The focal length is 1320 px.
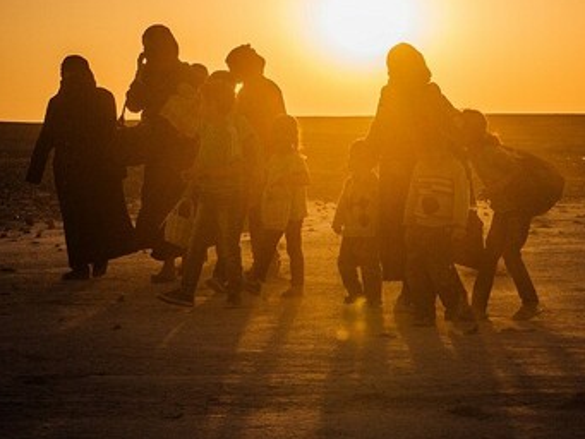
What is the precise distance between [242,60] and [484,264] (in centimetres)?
395

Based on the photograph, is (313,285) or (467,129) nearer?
(467,129)

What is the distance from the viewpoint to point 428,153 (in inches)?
437

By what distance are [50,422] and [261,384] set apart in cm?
157

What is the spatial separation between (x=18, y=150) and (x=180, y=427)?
68919 mm

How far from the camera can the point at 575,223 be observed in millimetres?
24430

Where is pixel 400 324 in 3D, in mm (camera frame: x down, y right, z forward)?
(901, 922, 11235)

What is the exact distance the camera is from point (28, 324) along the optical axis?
11.0 meters

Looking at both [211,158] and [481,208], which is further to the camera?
[481,208]

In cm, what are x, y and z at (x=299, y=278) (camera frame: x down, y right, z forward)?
(60, 7, 1344)

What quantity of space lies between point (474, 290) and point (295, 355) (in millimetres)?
2683

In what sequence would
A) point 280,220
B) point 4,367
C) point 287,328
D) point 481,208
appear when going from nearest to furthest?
point 4,367 → point 287,328 → point 280,220 → point 481,208

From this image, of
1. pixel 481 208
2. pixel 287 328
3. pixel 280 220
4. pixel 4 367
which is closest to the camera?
pixel 4 367

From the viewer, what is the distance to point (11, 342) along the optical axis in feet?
33.2

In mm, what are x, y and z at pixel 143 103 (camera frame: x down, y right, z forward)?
(-1249, -1606, 14311)

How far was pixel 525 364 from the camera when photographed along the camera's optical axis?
358 inches

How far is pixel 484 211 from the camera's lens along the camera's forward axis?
27715 mm

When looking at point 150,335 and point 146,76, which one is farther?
point 146,76

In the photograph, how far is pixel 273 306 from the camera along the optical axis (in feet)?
41.0

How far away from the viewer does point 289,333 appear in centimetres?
1064

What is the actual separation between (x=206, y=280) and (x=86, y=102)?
230 cm

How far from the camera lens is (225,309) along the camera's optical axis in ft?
40.1

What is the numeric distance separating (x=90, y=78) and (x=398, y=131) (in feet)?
14.1
